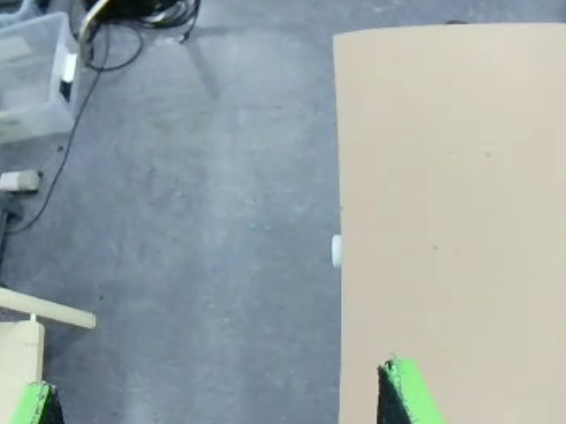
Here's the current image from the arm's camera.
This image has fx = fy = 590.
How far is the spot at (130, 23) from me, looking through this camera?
About 182 cm
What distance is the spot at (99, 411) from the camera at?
About 135 cm
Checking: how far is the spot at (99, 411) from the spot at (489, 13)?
About 154 cm
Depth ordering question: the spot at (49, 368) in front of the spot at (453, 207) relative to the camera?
No
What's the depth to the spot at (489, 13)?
About 160 cm
